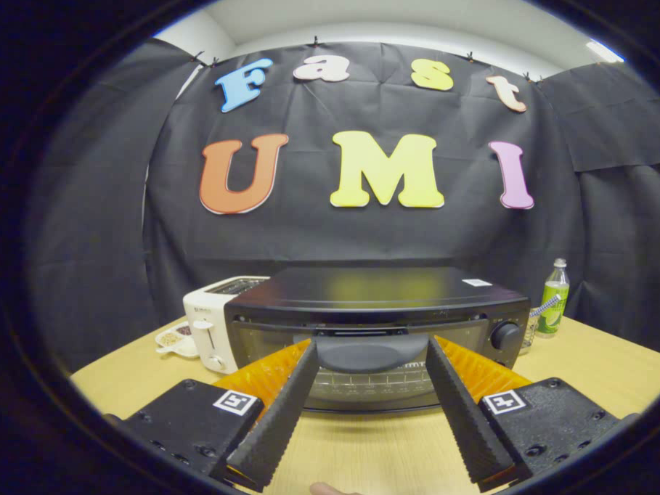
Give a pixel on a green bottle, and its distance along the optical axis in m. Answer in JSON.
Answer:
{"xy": [555, 299], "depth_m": 0.246}

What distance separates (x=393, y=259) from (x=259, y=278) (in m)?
0.356

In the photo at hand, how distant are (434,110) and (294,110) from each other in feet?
1.731

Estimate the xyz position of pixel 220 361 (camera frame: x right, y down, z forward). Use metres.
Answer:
(-0.181, 0.196, 0.302)

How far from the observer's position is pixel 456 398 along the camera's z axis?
0.233 feet

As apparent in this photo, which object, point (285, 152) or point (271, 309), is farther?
point (285, 152)

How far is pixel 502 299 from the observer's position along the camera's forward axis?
0.182m

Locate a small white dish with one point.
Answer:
(172, 340)

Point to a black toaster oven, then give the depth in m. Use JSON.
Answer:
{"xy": [375, 292], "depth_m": 0.246}

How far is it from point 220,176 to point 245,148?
0.139 metres

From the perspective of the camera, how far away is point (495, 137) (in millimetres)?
657

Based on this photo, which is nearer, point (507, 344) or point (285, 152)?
point (507, 344)

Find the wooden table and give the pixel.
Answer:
(600, 364)

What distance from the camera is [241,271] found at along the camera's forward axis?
2.196 ft

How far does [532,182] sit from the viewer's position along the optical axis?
0.619 metres

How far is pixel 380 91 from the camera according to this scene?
73.0 centimetres

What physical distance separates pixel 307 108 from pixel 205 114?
0.454m

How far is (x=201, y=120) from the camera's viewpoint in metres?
0.737

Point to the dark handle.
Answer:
(368, 352)

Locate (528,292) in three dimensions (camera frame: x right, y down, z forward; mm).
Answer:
(686, 176, 604)

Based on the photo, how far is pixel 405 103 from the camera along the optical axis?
0.720 metres

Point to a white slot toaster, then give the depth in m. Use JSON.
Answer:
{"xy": [212, 328], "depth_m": 0.297}
